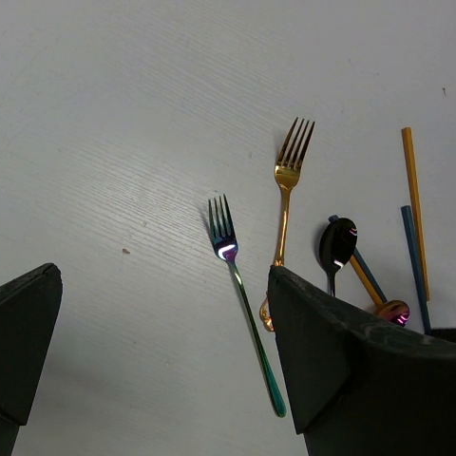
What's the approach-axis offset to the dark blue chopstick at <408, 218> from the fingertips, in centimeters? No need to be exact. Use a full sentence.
In the pointing direction, the distance still to close between the jaws and the dark blue chopstick at <408, 218> is 18 centimeters.
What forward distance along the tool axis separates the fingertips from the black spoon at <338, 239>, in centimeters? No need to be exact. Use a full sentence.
Looking down the gripper's axis, the fingertips are behind the black spoon at <338, 239> by 14 centimeters.
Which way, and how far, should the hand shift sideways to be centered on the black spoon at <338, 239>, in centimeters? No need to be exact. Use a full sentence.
Taken left-right from the claw, the black spoon at <338, 239> is located 16 centimeters to the right.
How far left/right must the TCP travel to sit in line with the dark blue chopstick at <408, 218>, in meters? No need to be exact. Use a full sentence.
Seen from the wrist camera, the dark blue chopstick at <408, 218> is offset from the fingertips by 0.25 meters to the right.
